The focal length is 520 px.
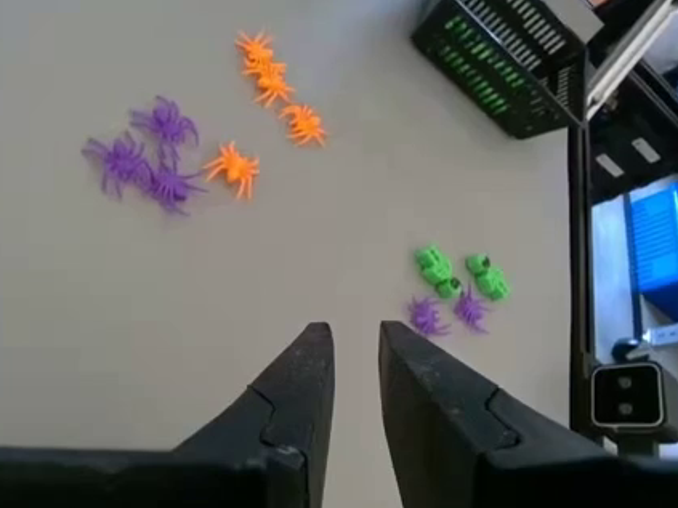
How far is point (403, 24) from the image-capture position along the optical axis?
41.4cm

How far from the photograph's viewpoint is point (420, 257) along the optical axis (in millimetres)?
331

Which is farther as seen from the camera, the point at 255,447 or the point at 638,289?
the point at 638,289

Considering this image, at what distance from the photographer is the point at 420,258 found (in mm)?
331

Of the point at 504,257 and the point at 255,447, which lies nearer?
the point at 255,447

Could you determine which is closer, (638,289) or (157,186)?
(157,186)

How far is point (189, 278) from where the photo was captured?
0.769ft

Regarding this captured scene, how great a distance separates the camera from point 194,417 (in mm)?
215

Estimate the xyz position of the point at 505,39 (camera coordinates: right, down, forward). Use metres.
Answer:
(0.148, -0.193, 0.481)

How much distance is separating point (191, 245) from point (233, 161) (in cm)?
5.5

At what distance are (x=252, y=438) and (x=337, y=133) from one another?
28.5 cm

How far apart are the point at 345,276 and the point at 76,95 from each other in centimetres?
16.4

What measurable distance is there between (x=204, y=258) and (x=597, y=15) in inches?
21.62

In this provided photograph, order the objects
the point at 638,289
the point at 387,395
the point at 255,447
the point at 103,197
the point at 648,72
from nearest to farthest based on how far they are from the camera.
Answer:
the point at 255,447 < the point at 387,395 < the point at 103,197 < the point at 648,72 < the point at 638,289

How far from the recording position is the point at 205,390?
0.222m

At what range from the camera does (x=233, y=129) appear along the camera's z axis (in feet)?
0.911

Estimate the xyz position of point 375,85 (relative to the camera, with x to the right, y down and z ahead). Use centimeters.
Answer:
(2.5, -11.8, 36.8)

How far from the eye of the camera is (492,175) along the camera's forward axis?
0.419 m

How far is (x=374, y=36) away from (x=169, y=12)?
6.43 inches

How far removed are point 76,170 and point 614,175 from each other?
72.4cm

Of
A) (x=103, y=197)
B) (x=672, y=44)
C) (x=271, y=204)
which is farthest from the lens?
(x=672, y=44)

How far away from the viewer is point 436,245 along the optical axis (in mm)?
349

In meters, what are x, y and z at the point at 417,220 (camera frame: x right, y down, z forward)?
(0.050, -0.022, 0.346)
